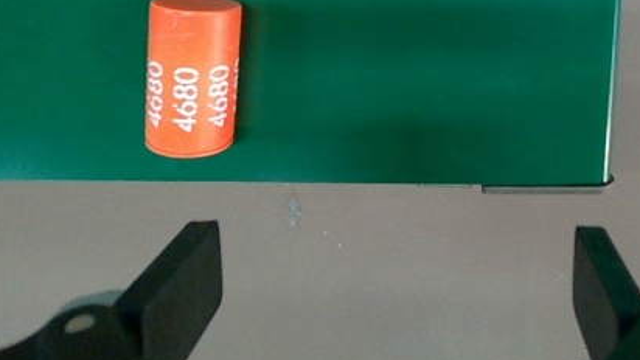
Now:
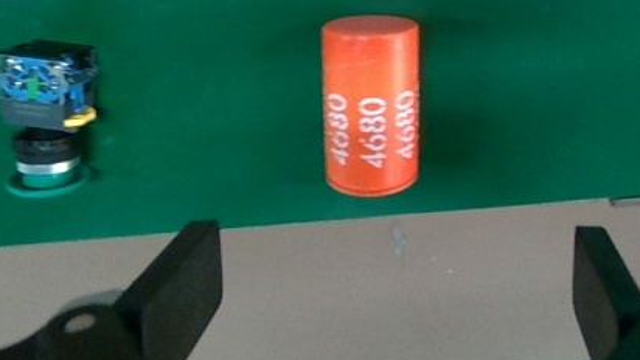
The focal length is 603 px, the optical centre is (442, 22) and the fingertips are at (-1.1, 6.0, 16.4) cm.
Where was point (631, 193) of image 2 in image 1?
[497, 179]
